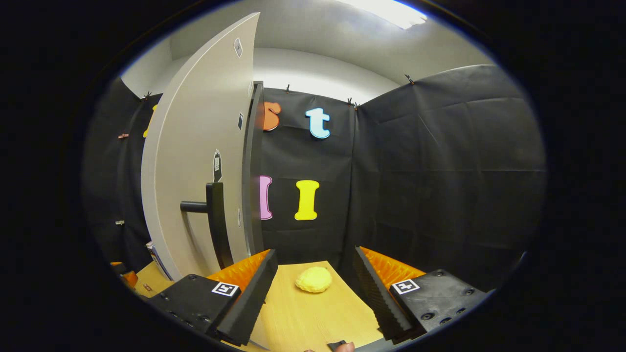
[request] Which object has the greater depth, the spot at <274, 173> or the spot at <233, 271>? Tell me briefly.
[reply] Looks like the spot at <274, 173>.
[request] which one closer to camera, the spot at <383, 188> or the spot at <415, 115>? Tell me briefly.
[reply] I'd say the spot at <415, 115>.
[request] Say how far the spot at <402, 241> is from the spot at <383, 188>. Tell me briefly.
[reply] I get 357 millimeters.
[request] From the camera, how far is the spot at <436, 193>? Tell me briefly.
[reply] Roughly 531 millimeters.
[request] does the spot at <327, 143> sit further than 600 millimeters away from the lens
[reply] yes
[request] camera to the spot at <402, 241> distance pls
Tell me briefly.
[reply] 659 millimeters, roughly.
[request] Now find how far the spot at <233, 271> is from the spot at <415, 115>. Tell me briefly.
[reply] Straight line: 919 millimeters.
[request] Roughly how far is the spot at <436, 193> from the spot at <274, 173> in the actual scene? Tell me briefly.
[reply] About 889 millimeters, straight-line.
